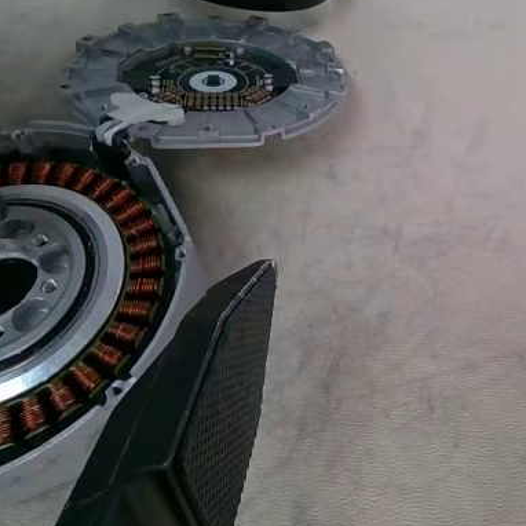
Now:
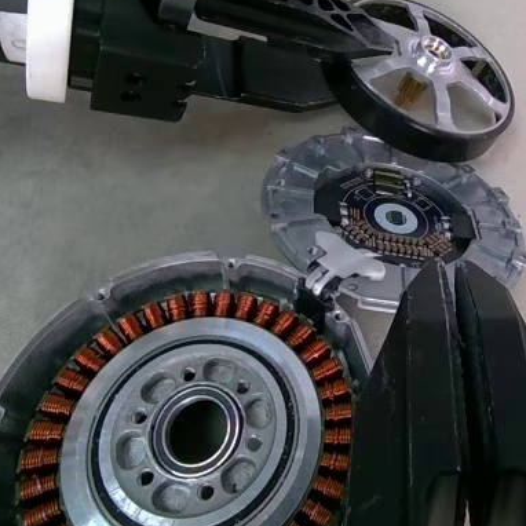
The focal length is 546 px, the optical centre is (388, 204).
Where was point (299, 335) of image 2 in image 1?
[102, 188]
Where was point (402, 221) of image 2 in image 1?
[220, 82]
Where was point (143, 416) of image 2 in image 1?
out of view
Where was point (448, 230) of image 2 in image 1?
[269, 84]
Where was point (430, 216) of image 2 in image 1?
[251, 76]
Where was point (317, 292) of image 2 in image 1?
[109, 141]
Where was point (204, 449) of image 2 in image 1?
[4, 305]
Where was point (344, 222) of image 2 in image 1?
[155, 90]
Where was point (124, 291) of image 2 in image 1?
out of view
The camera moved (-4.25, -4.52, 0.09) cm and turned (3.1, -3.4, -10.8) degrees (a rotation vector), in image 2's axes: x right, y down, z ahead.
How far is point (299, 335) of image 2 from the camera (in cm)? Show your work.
Match in image 1: (102, 188)
Lens distortion: small
Without the rotation = (102, 188) rotated by (-3.1, 3.4, 10.8) degrees = (148, 169)
Parallax in y = 169 - 335 = -166 px
Pixels from centre = 169 - 204 = -35 px
Depth = (focal length * move down - pixels from centre * move ahead) / parallax = (546 * (-4.52) - (-35) * 0.09) / (-166) = (-2467.92 - (-3.15)) / (-166) = -2464.77 / (-166) = 14.8 cm
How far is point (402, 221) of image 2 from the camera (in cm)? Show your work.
Match in image 1: (220, 82)
Lens distortion: small
Without the rotation = (220, 82) rotated by (-3.1, 3.4, 10.8) degrees = (279, 89)
Parallax in y = 89 - 221 = -132 px
Pixels from centre = 89 - 204 = -115 px
Depth = (focal length * move down - pixels from centre * move ahead) / parallax = (546 * (-4.52) - (-115) * 0.09) / (-132) = (-2467.92 - (-10.35)) / (-132) = -2457.57 / (-132) = 18.6 cm
